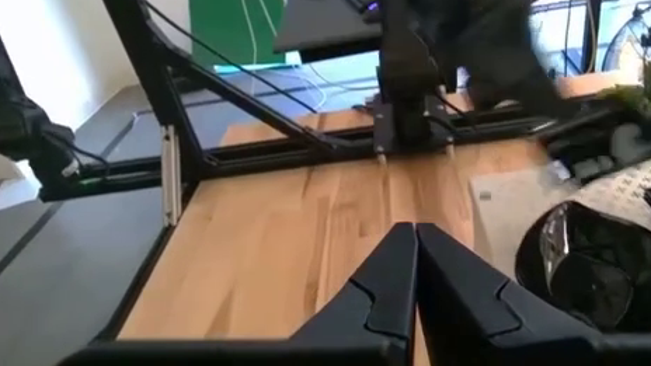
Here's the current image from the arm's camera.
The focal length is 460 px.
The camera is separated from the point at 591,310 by 9 inches.
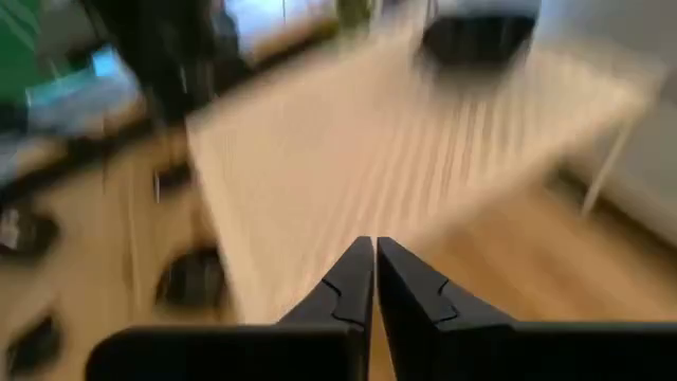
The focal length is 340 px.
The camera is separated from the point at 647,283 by 11 inches.
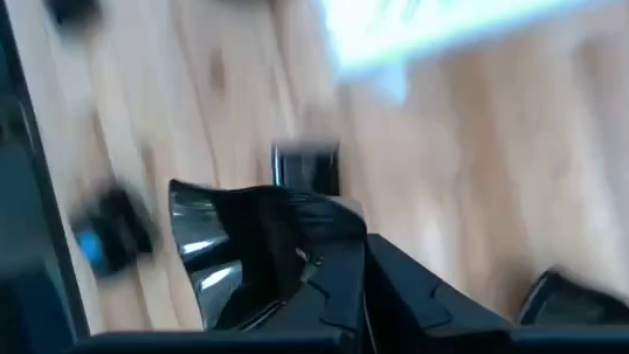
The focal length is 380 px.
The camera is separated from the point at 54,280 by 18 inches.
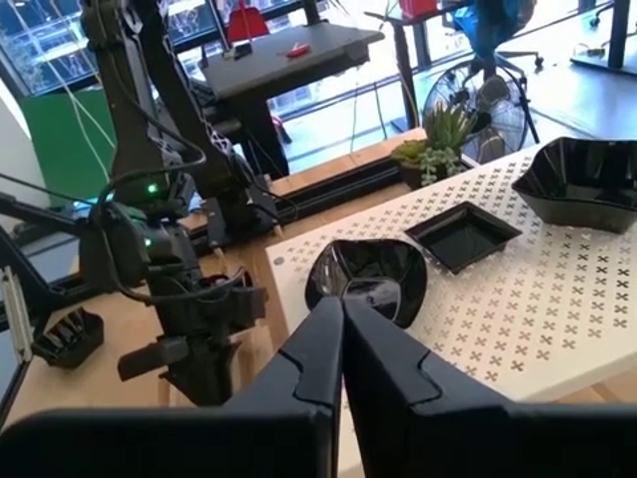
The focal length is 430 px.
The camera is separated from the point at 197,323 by 16 inches.
